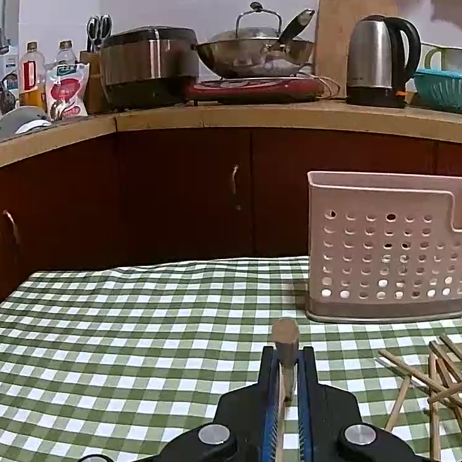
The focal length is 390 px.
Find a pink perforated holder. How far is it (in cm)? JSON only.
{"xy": [393, 248], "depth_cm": 36.5}
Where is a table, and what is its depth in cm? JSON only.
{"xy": [69, 336], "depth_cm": 36.6}
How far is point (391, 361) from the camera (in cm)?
34.4
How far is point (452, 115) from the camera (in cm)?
80.1
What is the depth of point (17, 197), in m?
0.590
